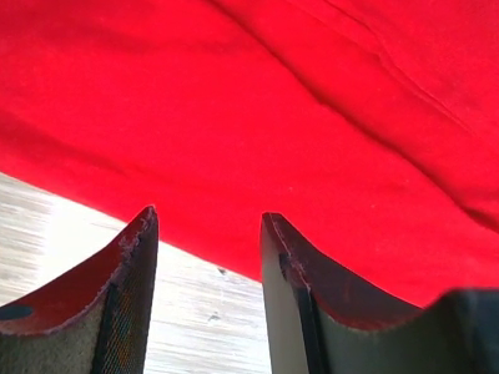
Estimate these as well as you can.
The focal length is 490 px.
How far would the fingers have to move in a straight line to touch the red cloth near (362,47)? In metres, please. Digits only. 0.113
